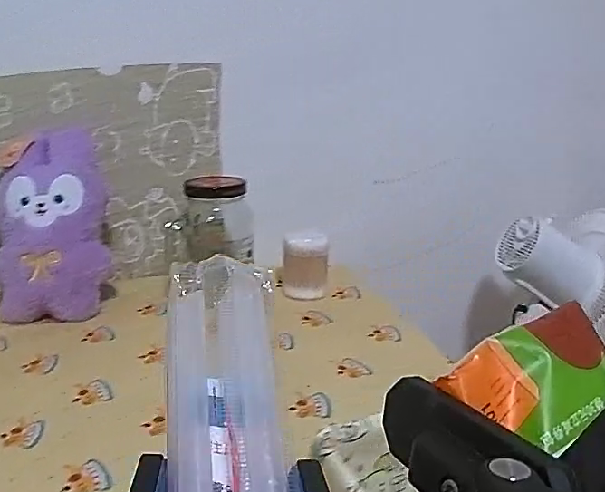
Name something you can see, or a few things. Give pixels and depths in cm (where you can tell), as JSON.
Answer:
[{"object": "glass jar", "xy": [218, 218]}, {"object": "purple plush toy", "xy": [46, 229], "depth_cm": 56.2}, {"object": "long clear plastic pack", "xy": [229, 465]}, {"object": "small clear container", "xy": [304, 265]}]

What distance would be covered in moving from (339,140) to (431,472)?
0.701 meters

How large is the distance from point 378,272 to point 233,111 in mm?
326

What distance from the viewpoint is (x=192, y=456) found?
98mm

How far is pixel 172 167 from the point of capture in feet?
2.298

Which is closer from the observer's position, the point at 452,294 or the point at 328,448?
the point at 328,448

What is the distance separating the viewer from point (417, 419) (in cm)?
11.2

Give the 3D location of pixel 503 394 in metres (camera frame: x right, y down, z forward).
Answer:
(0.043, 0.030, 0.109)

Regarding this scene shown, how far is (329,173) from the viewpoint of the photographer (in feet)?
2.555

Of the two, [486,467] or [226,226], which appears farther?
[226,226]

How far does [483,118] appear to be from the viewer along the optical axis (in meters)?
0.847

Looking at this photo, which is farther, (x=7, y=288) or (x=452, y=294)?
(x=452, y=294)

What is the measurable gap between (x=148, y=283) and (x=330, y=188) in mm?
283

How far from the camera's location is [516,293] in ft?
2.718

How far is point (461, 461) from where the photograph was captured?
0.093m

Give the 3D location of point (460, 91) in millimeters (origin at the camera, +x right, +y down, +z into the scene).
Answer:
(246, -242, 819)

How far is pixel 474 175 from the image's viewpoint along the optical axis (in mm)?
869

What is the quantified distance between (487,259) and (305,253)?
0.413m
